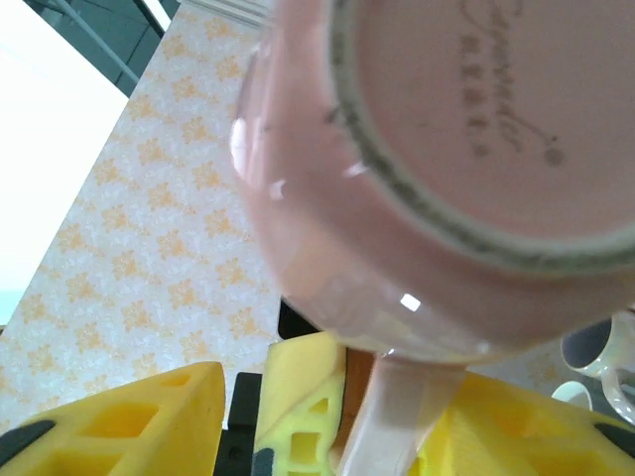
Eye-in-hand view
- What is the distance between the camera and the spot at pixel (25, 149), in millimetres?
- Looking through the camera, the spot at pixel (25, 149) is about 1586 mm away.
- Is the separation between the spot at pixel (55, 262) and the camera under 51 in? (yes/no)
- Yes.
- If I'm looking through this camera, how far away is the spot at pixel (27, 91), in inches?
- Seen from the camera, the spot at pixel (27, 91) lies at a depth of 60.6 in.
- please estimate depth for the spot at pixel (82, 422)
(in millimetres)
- The z-distance from the camera to the spot at pixel (82, 422) is 63 mm.
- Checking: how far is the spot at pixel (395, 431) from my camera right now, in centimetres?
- In camera coordinates, the spot at pixel (395, 431) has a depth of 7.0 cm.
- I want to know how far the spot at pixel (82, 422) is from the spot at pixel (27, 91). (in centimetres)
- The spot at pixel (82, 422) and the spot at pixel (27, 91) are 196.0 cm apart.
